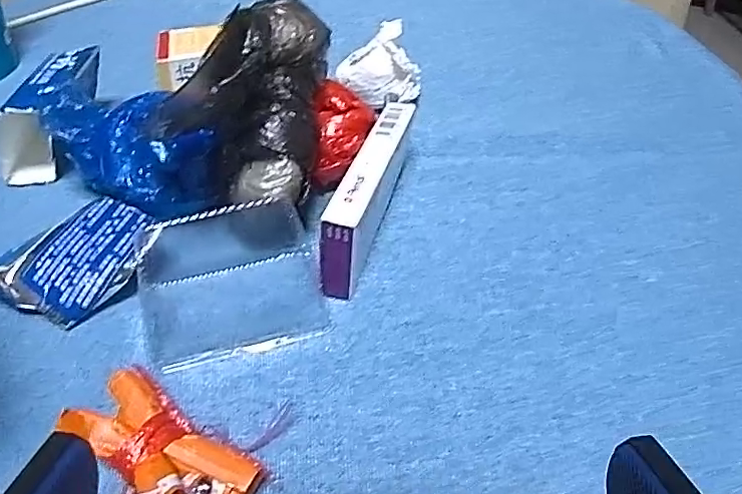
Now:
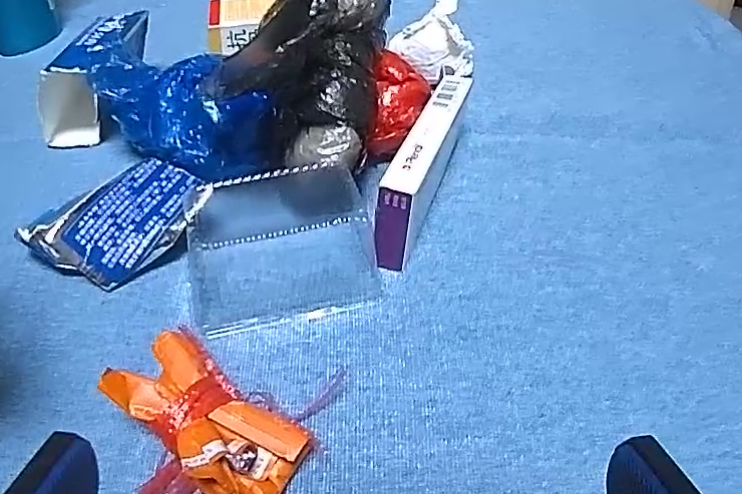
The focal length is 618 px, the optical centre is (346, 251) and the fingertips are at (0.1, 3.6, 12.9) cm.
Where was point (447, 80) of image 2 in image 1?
[390, 107]
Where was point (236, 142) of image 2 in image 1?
[185, 178]
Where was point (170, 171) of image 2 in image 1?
[122, 210]
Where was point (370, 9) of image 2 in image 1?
[308, 42]
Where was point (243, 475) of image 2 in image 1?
out of view
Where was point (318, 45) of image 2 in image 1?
[257, 80]
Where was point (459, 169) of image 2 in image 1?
[406, 194]
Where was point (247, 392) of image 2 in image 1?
[200, 425]
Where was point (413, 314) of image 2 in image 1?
[360, 341]
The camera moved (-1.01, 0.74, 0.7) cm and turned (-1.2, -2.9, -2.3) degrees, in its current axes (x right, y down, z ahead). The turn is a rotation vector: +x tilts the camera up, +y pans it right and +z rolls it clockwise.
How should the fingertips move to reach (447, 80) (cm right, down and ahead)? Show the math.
In image 1: (390, 107)
Lens distortion: too large to triangulate
Estimated depth ~ 31.1 cm
Right of the camera ~ 5.3 cm
Down from the camera ~ -9.0 cm
From the fingertips = (right, down, depth) - fingertips = (5.3, -9.0, 31.1) - (0.1, 3.6, 12.9) = (5.2, -12.6, 18.2) cm
Between the fingers? no
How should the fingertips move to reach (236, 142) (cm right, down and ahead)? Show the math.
In image 1: (185, 178)
Lens distortion: small
Corrected for the turn = (185, 178) rotated by (1.2, 2.9, 2.3) degrees = (221, 160)
Parallax in y = 160 - 142 = 18 px
Pixels from centre = 160 - 251 = -91 px
Depth = (focal length * move down - pixels from centre * move ahead) / parallax = (618 * 0.74 - (-91) * 0.7) / 18 = (457.32 - (-63.7)) / 18 = 521.02 / 18 = 28.9 cm
Right of the camera ~ -5.3 cm
Down from the camera ~ -5.2 cm
From the fingertips = (right, down, depth) - fingertips = (-5.3, -5.2, 28.9) - (0.1, 3.6, 12.9) = (-5.4, -8.8, 16.0) cm
Between the fingers? no
